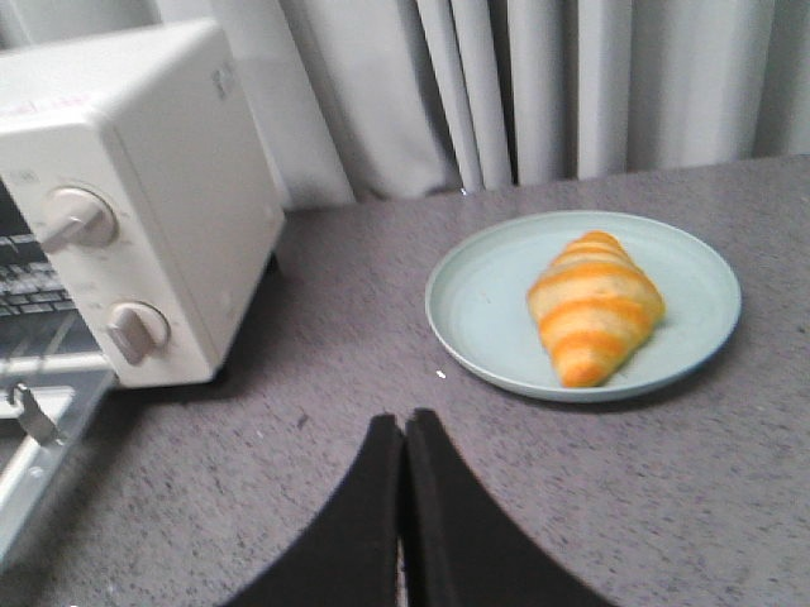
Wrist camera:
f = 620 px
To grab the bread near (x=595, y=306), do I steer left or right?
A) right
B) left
A
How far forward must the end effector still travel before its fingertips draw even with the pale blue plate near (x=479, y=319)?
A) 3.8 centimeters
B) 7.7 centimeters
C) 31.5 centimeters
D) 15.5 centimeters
C
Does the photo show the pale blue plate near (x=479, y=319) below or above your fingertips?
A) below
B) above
B
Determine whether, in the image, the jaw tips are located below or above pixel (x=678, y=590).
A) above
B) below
A
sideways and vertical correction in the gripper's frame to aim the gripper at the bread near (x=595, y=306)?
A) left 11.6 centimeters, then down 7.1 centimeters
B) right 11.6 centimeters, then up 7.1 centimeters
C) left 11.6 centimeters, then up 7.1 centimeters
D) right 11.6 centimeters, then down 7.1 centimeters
D
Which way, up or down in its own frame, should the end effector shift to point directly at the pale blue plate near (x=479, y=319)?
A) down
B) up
A
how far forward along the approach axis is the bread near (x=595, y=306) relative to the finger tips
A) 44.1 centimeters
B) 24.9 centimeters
B
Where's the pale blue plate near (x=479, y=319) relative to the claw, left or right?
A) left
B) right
B
